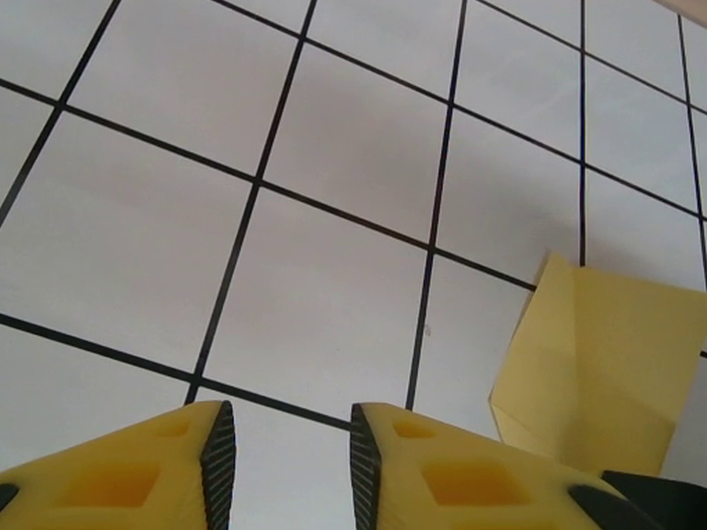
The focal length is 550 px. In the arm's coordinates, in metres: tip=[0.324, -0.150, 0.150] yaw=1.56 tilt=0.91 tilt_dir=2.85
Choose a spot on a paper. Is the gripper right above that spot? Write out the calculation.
Paper: pixel (599, 366)
Going straight down, the gripper lands at: (167, 444)
Error right in the image ≈ 0.229 m
Error up in the image ≈ 0.042 m
Image right, in the arm's axes = (cos(yaw), sin(yaw)) = (cos(1.56), sin(1.56)) = (0.011, 1.000)
Image up, in the arm's axes = (-sin(yaw), cos(yaw)) = (-1.000, 0.011)
Move = error right × image right + error up × image up = 0.229 × (0.011, 1.000) + 0.042 × (-1.000, 0.011) = (-0.039, 0.229) m
Target = tip + move = (0.324, -0.150) + (-0.039, 0.229) = (0.285, 0.079) m
Length of the move = √((-0.039)² + 0.229²) = 0.232 m
Lined up (within 0.02 m)? 0.232 ≥ 0.02, so no
